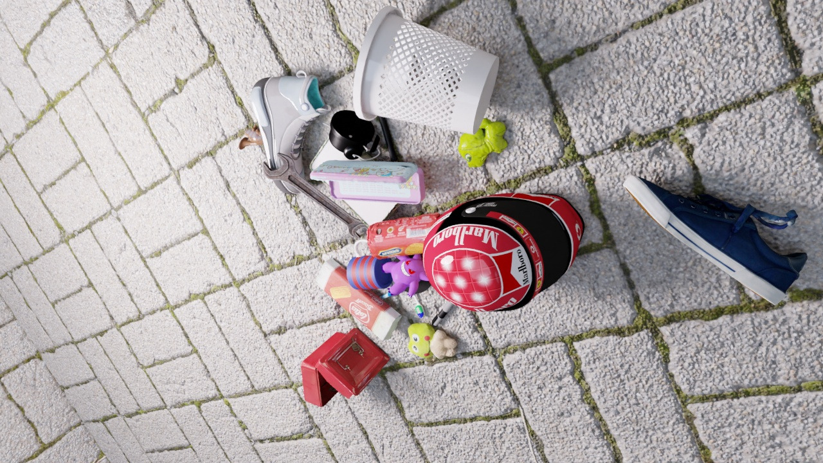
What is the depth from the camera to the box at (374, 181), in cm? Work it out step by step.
Opposite edges: (310, 178), (424, 183)
Actual size across the view ~ 22.3 cm
Size in pixels = sqrt((424 - 310)**2 + (183 - 178)**2) = 114 px
Focal length ~ 590 px
Depth = focal length * actual size / size in pixels = 590 * 22.3 / 114 = 115.4 cm
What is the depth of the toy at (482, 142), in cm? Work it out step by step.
Opposite edges: (461, 156), (504, 124)
Actual size across the view ~ 9.9 cm
Size in pixels = sqrt((504 - 461)**2 + (156 - 124)**2) = 54 px
Depth = focal length * actual size / size in pixels = 590 * 9.9 / 54 = 108.2 cm
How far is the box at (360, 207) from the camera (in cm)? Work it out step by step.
Opposite edges: (316, 153), (385, 218)
Actual size across the view ~ 19.9 cm
Size in pixels = sqrt((385 - 316)**2 + (218 - 153)**2) = 95 px
Depth = focal length * actual size / size in pixels = 590 * 19.9 / 95 = 123.6 cm
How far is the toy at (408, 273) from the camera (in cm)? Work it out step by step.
Opposite edges: (383, 270), (424, 270)
Actual size across the view ~ 8.5 cm
Size in pixels = 424 - 383 = 41 px
Depth = focal length * actual size / size in pixels = 590 * 8.5 / 41 = 122.3 cm
